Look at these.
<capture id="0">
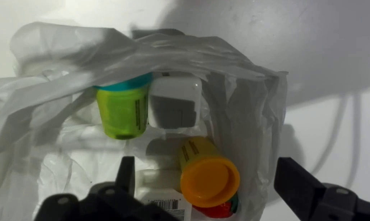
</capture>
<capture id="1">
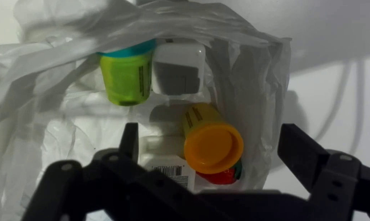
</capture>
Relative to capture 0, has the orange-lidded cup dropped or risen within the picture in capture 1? risen
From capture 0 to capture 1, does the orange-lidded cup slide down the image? no
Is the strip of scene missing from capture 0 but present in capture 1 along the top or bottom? bottom
